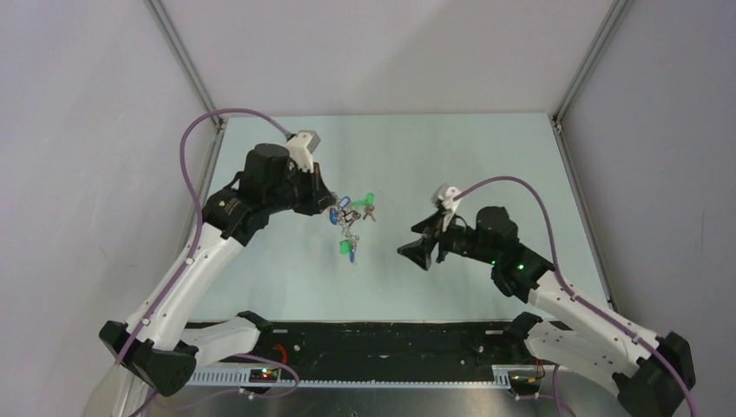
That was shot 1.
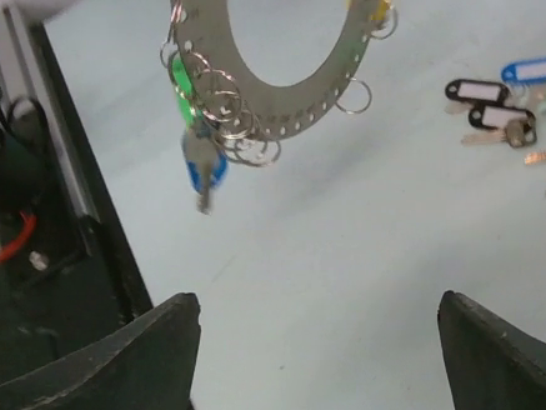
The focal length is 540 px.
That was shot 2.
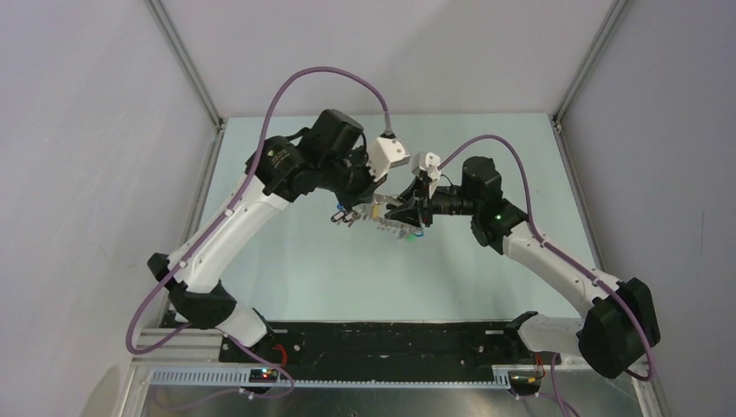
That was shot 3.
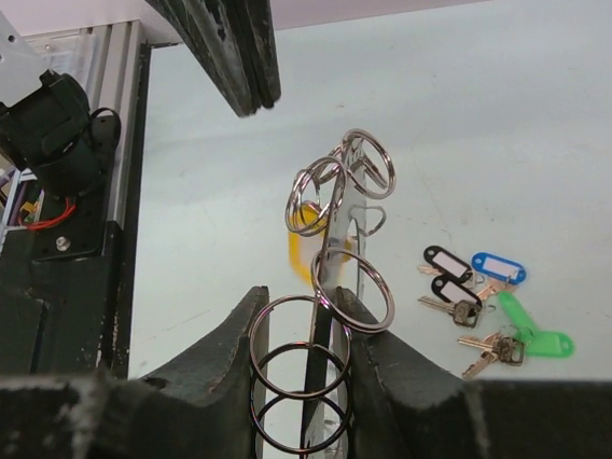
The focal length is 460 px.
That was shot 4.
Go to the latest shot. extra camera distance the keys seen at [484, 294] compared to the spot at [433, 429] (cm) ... 37
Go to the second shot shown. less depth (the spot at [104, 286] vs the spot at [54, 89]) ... spot at [104, 286]
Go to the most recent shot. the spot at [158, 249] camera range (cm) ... 47
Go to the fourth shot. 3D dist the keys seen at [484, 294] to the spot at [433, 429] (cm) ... 40
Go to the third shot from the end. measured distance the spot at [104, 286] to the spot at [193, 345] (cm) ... 31
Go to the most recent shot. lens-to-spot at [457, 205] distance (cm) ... 47
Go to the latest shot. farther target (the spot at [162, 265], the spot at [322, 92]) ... spot at [322, 92]
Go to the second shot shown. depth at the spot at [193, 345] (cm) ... 14
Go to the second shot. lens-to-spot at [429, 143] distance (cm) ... 41
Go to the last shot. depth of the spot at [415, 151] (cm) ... 52
